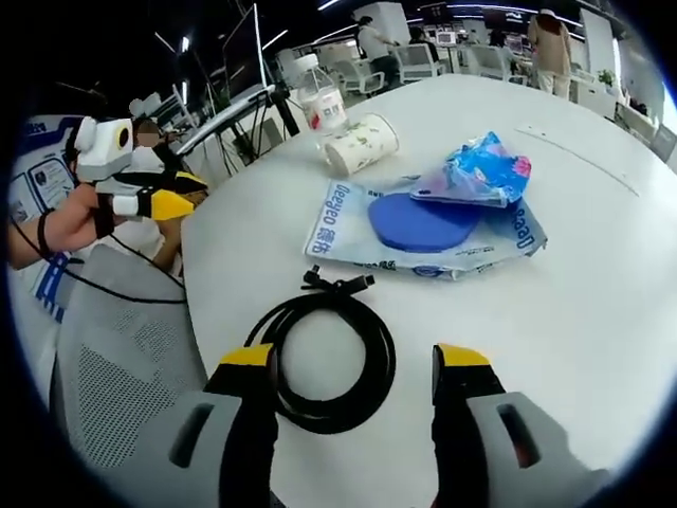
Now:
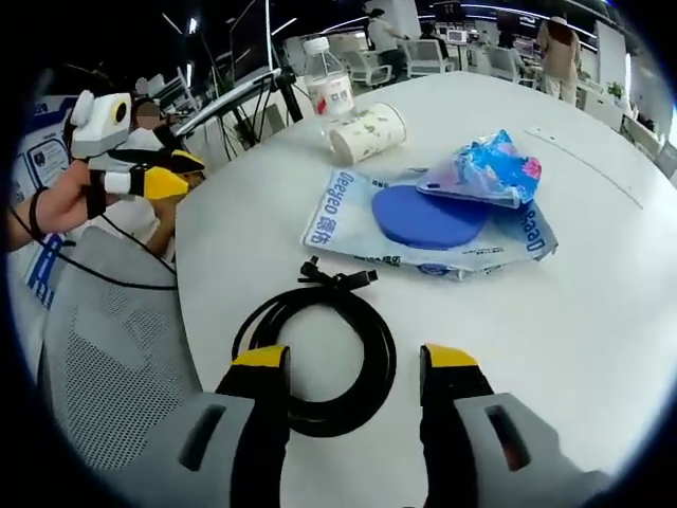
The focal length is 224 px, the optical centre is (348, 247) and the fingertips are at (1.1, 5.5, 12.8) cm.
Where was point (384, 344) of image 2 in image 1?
[384, 345]
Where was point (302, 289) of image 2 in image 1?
[305, 296]
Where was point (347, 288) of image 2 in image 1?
[347, 293]
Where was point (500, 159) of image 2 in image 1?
[490, 160]
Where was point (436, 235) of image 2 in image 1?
[429, 238]
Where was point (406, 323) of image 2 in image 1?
[405, 324]
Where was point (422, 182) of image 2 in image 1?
[414, 189]
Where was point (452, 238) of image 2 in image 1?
[445, 240]
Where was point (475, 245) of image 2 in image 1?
[467, 245]
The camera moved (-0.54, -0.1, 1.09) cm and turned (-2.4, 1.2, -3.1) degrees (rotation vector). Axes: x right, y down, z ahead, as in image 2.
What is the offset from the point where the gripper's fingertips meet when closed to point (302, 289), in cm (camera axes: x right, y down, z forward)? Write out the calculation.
In image 1: (305, 296)
Lens distortion: small
With the camera's turn undone = (305, 296) rotated by (2.4, -1.2, 3.1) degrees = (298, 284)
Disparity in y = 284 − 289 = -5 px, too small to triangulate
Estimated depth ≈ 16.1 cm
Right of the camera ≈ -3.5 cm
Down from the camera ≈ 3.1 cm
From the fingertips = (right, down, depth) − fingertips = (-3.5, 3.1, 16.1) − (1.1, 5.5, 12.8) = (-4.6, -2.4, 3.3) cm
Between the fingers? no
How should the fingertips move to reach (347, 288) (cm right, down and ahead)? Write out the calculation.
In image 1: (347, 293)
Lens distortion: small
With the camera's turn undone = (347, 293) rotated by (2.4, -1.2, 3.1) degrees = (340, 283)
Disparity in x = 340 − 347 = -7 px, too small to triangulate
Estimated depth ≈ 15.3 cm
Right of the camera = (x − centre x) × depth ÷ focal length = (347 − 348) × 15.3 ÷ 224 = -0.1 cm
Down from the camera = (y − centre y) × depth ÷ focal length = (288 − 247) × 15.3 ÷ 224 = 2.8 cm
From the fingertips = (right, down, depth) − fingertips = (-0.1, 2.8, 15.3) − (1.1, 5.5, 12.8) = (-1.2, -2.7, 2.5) cm
Between the fingers? no
